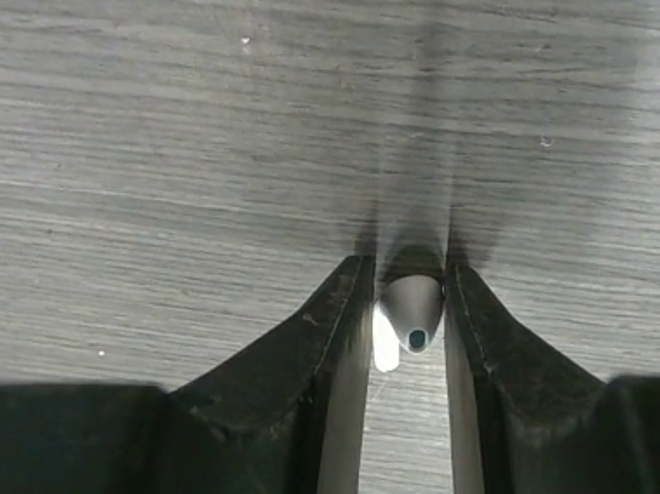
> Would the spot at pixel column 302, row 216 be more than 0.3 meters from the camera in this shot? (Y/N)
N
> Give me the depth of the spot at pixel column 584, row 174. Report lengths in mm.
126
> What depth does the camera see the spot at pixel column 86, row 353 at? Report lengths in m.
0.190
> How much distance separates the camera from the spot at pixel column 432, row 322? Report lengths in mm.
146
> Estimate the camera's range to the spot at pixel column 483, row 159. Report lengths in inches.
5.0
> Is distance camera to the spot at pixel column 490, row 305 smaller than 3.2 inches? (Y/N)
N
